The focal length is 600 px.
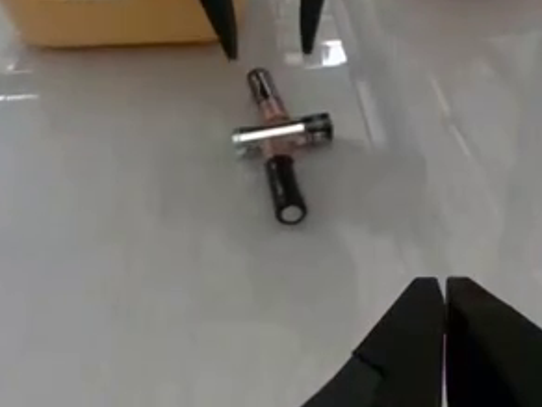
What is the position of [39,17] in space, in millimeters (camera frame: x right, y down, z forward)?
(-132, -109, 380)

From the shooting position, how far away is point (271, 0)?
434 millimetres

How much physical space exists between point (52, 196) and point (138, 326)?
3.70 inches

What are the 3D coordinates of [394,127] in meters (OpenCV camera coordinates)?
(0.065, -0.040, 0.310)

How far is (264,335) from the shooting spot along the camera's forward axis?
225 mm

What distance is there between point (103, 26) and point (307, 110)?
0.453 ft

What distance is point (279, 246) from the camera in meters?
0.258

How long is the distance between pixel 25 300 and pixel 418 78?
0.229m

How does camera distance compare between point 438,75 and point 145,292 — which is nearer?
point 145,292

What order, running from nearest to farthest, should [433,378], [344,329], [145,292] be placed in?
1. [433,378]
2. [344,329]
3. [145,292]

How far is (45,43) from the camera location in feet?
1.288

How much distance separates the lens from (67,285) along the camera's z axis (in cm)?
25.6

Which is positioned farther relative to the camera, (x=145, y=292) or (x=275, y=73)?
(x=275, y=73)

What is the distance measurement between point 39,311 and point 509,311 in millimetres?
205

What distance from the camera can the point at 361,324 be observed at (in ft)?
0.730

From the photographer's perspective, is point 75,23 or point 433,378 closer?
point 433,378

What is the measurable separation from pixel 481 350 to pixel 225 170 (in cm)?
23.3

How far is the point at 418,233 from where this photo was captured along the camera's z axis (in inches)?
9.98

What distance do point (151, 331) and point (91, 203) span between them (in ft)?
0.272

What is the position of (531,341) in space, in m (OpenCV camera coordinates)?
(0.033, 0.018, 0.073)

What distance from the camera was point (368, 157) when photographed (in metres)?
0.295

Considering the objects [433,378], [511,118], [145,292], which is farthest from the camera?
[511,118]

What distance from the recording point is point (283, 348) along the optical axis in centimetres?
22.0
